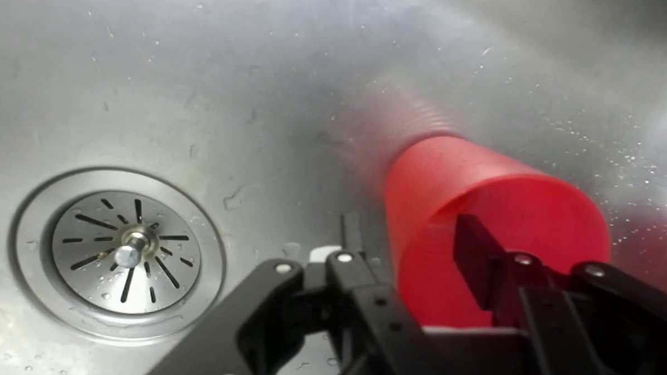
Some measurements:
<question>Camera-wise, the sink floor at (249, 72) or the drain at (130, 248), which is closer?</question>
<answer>sink floor</answer>
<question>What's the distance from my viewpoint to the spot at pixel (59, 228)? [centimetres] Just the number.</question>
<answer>23.7</answer>
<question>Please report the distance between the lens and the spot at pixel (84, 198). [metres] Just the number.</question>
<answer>0.231</answer>
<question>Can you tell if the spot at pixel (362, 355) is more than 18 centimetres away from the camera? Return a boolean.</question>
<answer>false</answer>
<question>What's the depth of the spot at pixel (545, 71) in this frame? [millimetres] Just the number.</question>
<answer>213</answer>
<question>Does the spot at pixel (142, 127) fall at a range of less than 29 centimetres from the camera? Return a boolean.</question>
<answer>true</answer>
